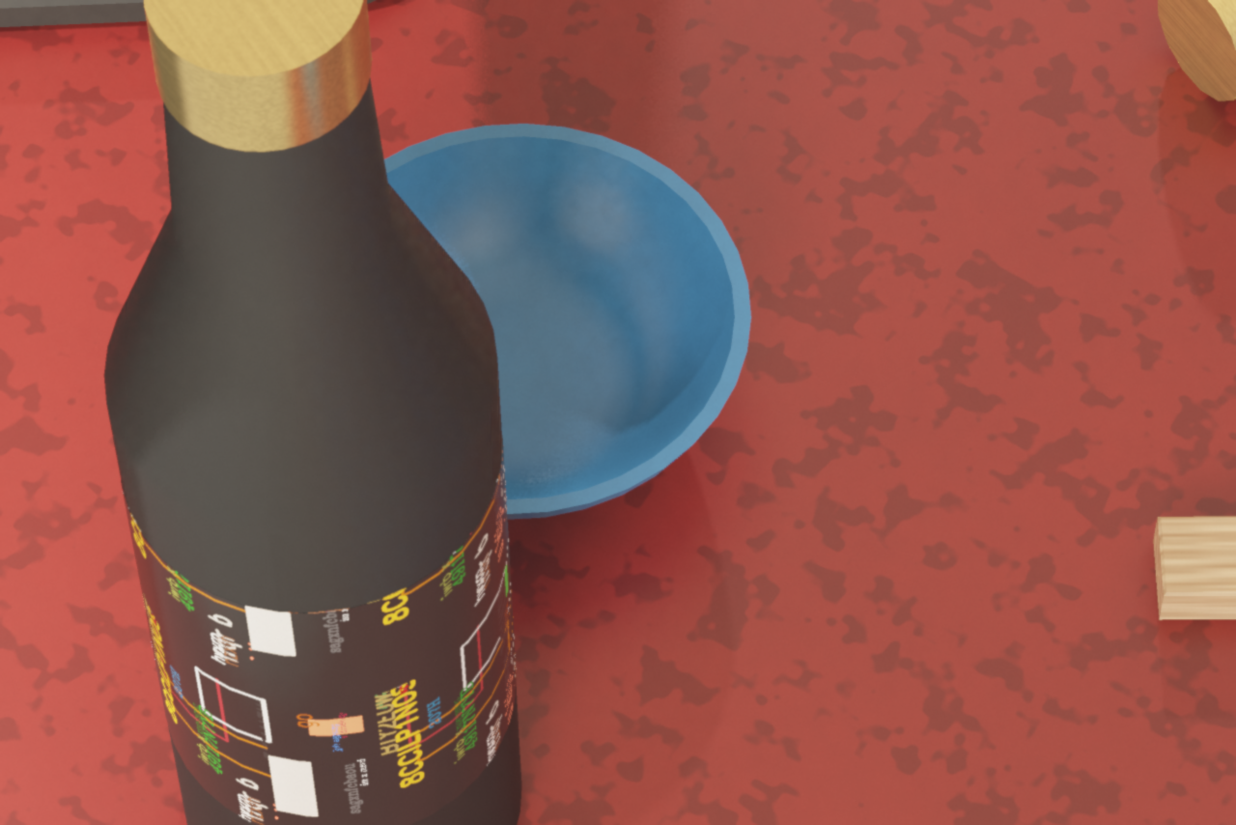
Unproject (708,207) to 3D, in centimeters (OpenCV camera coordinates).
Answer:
(1.7, -3.8, 84.0)

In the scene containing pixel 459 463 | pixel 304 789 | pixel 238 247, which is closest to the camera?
pixel 238 247

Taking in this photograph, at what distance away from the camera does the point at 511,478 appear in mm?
834

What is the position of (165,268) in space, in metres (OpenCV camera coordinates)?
(-0.066, -0.021, 0.657)

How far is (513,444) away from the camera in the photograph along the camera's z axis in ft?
2.750

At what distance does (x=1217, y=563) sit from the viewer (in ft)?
2.679

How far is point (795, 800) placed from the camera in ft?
2.631

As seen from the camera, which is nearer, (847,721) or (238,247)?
(238,247)

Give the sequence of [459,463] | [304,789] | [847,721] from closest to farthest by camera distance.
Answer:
[459,463], [304,789], [847,721]

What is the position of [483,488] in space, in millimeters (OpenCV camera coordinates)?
(-21, 12, 694)

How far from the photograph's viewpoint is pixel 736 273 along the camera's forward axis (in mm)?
832

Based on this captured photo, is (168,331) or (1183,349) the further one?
(1183,349)

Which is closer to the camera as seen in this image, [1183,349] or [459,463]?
[459,463]

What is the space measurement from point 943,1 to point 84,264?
17.9 cm

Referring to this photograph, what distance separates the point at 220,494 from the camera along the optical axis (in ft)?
2.195

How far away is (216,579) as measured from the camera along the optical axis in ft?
2.257

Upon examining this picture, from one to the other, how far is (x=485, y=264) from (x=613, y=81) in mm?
54

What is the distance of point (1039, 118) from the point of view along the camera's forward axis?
88.3 cm

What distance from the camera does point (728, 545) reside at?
2.725 ft

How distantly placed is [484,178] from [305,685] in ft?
0.558

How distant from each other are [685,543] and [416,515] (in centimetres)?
15.9

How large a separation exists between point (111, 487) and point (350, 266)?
205mm
